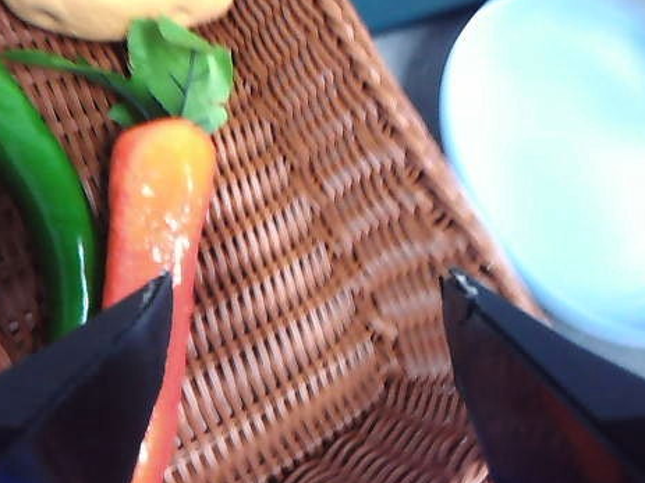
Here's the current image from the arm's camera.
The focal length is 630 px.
With the carrot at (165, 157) and the wicker basket at (319, 394) compared, the object at the smaller distance from the fingertips is the carrot.
toward the plate at (608, 188), the camera-relative depth direction for the wicker basket at (319, 394): farther
The wicker basket at (319, 394), as compared with the plate at (608, 188), is found further to the left in the image.
Toward the wicker basket at (319, 394), the plate at (608, 188) must move in the image in this vertical direction: down.
